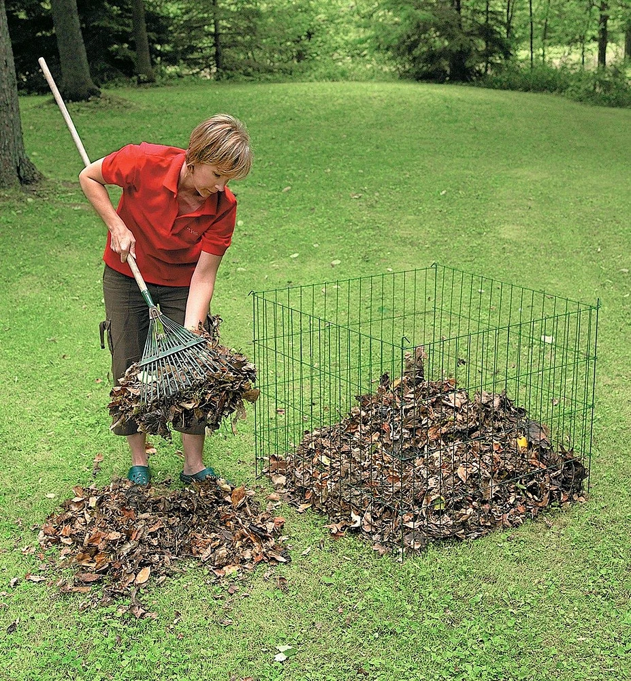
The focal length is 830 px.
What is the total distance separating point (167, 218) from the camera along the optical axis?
376cm

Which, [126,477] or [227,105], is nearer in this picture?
[126,477]

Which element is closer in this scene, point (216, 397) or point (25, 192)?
point (216, 397)

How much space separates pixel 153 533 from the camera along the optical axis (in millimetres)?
3902

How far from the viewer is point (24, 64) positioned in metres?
17.4

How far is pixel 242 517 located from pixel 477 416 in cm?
154

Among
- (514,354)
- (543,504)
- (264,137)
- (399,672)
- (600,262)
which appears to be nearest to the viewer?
(399,672)

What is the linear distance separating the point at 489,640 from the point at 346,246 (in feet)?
19.1

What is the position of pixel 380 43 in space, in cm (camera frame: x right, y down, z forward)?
(152, -689, 1936)

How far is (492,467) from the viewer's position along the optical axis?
435 centimetres

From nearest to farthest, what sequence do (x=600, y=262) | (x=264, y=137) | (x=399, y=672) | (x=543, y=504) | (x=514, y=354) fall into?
(x=399, y=672), (x=543, y=504), (x=514, y=354), (x=600, y=262), (x=264, y=137)

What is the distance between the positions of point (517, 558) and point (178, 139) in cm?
958

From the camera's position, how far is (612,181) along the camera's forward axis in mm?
10930

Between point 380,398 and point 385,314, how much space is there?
6.67ft

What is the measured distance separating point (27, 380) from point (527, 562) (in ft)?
12.0

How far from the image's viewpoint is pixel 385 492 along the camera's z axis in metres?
4.22

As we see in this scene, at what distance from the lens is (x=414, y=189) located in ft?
34.7

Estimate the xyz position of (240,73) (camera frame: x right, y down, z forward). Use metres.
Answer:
(-1.88, -6.70, 20.89)

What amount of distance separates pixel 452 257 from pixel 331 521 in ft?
15.8

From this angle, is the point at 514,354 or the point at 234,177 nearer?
the point at 234,177

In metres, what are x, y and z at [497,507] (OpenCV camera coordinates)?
(0.92, 0.84, 4.21)

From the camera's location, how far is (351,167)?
11.4 meters

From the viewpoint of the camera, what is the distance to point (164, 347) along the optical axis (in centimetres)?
371
